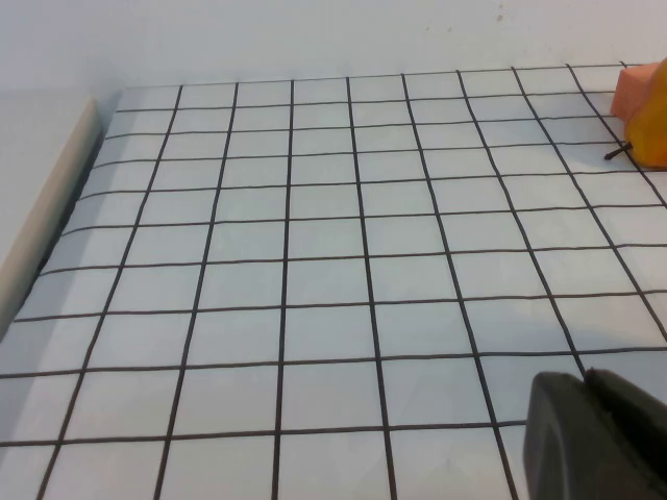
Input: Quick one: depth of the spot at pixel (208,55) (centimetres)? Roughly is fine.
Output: The camera is 53 centimetres from the spot at pixel (208,55).
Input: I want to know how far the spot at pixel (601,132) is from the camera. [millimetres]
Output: About 478 millimetres.
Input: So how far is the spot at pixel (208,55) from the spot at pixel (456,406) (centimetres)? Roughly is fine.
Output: 37 centimetres or so.
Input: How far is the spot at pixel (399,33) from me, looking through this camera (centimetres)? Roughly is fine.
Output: 53 centimetres or so.
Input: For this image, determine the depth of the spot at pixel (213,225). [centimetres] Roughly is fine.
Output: Maybe 40 centimetres.
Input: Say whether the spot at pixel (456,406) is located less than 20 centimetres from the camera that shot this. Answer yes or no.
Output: No
